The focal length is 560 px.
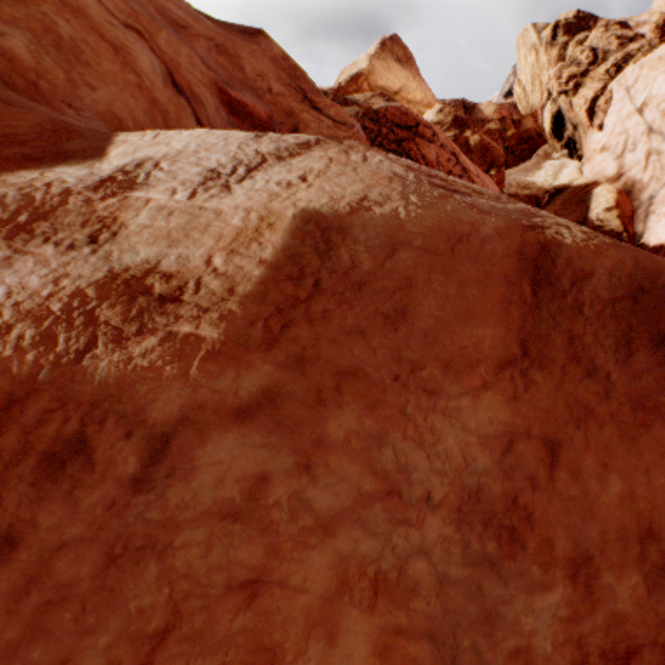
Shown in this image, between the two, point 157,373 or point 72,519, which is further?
point 157,373

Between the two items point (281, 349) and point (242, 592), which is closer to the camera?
point (242, 592)

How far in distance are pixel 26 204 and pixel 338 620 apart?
199 centimetres

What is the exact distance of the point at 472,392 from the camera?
200 cm

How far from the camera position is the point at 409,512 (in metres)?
1.80

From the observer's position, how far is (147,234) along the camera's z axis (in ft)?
7.62

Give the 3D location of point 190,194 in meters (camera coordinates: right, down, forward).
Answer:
(-0.60, -0.62, 2.49)

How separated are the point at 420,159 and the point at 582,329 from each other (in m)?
19.1

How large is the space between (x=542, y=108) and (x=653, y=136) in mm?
18476

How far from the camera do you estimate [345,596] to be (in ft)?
5.54

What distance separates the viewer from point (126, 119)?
5.19m

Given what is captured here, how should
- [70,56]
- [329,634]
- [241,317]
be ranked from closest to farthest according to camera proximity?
1. [329,634]
2. [241,317]
3. [70,56]

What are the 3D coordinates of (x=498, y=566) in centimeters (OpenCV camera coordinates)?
(55, 74, 185)

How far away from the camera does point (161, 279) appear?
216 centimetres

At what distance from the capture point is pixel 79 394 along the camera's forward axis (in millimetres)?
1890

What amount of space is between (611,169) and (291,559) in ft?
147

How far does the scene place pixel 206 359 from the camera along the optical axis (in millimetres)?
1913

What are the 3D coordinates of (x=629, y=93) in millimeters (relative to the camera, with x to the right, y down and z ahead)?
(22356, -18045, 37169)

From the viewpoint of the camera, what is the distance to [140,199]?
2484mm

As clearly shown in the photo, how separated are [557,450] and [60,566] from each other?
1.60 meters

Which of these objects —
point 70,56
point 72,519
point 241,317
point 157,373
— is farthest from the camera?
point 70,56

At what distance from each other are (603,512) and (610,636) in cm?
39
